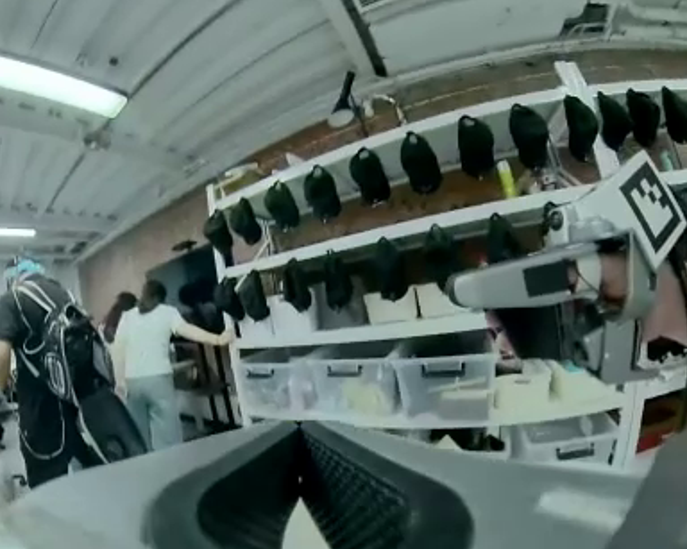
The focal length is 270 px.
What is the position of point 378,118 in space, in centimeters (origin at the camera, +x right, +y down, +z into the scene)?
(27.7, -110.2, 180.8)

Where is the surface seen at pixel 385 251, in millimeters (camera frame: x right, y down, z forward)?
(171, -94, 1106)

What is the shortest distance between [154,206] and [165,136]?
2.854 feet

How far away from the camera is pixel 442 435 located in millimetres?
1258

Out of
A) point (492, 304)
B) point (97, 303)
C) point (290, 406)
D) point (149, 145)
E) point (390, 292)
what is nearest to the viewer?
point (492, 304)

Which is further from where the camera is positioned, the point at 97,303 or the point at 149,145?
the point at 97,303

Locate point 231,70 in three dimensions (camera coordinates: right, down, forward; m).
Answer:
(-0.732, -1.482, 1.564)

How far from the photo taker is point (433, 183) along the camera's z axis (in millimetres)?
1092

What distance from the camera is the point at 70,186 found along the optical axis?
2032mm

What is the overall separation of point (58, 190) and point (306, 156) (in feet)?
9.543

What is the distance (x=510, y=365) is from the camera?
1260 mm

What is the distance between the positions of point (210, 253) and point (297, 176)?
946mm

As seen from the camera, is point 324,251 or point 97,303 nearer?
point 324,251

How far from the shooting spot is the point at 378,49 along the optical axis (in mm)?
1367

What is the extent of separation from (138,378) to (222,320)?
0.688 metres

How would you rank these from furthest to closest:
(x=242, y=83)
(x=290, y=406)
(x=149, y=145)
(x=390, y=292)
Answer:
1. (x=149, y=145)
2. (x=242, y=83)
3. (x=290, y=406)
4. (x=390, y=292)

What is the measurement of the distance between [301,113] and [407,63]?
0.820m

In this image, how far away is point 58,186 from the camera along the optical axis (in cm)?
191.7

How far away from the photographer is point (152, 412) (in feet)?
4.211

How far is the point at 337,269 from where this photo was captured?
1.176 meters

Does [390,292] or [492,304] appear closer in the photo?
[492,304]

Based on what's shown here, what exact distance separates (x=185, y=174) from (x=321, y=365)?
7.556ft

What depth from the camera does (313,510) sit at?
0.091 meters
